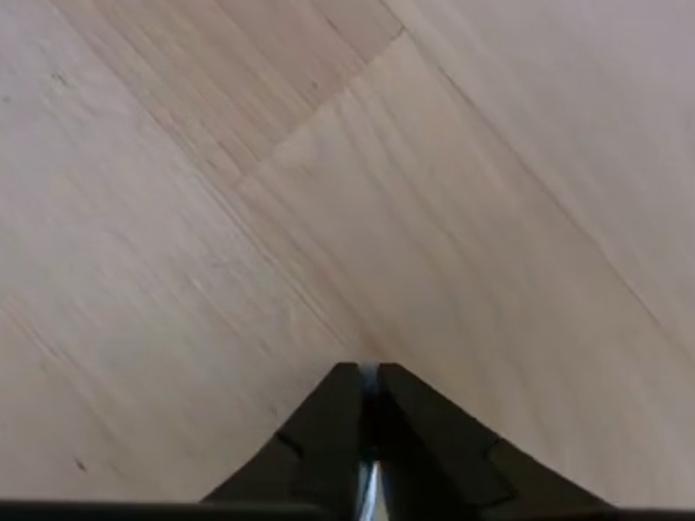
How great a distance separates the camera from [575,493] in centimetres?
6.1

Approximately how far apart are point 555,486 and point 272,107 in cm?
6.6

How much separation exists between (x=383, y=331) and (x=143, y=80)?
5.5 centimetres

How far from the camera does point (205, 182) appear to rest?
91mm

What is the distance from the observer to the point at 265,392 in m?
0.093

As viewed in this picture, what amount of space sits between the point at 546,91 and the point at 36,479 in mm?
104

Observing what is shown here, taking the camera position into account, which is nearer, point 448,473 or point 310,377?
point 448,473

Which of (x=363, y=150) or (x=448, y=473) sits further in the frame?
(x=363, y=150)

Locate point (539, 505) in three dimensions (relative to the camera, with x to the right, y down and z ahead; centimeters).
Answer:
(1.9, 2.5, 5.8)

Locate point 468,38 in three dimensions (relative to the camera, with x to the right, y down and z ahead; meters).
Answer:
(0.018, -0.034, 0.091)

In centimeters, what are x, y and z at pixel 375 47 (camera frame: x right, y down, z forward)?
(0.4, -3.3, 9.1)

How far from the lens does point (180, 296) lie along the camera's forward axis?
0.300ft

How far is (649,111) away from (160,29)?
0.077 m

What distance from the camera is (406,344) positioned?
0.093m

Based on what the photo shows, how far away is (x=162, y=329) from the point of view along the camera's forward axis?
0.092 meters

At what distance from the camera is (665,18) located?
0.302 ft

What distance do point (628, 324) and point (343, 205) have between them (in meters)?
0.049

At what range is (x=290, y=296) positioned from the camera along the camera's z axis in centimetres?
9.2

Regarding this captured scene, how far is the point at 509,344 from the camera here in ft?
0.307

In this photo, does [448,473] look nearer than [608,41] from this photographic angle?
Yes

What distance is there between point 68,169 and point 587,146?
3.23 inches
